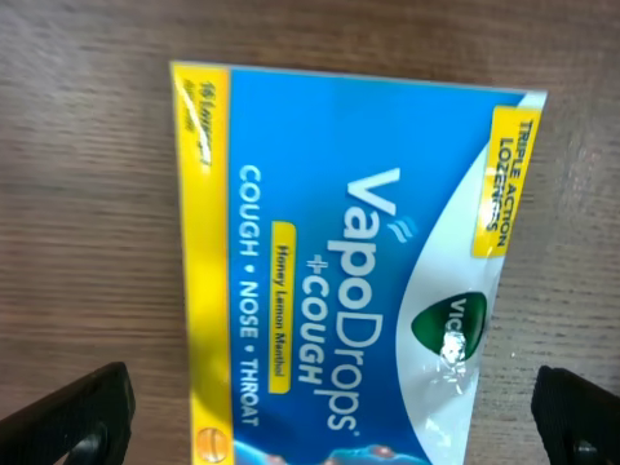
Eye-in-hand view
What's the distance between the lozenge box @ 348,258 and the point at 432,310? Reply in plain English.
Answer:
Just about 1.0 in.
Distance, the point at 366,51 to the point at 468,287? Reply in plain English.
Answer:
2.7 in
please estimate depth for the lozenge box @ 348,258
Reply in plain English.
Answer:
3.8 in.
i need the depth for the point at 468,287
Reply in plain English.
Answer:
I'd estimate 3.9 in.
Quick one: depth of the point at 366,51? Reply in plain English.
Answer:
About 4.4 in from the camera.
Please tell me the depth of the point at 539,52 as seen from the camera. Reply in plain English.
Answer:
Roughly 4.3 in from the viewpoint.
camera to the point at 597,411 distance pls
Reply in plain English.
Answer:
It's roughly 2.8 in from the lens.
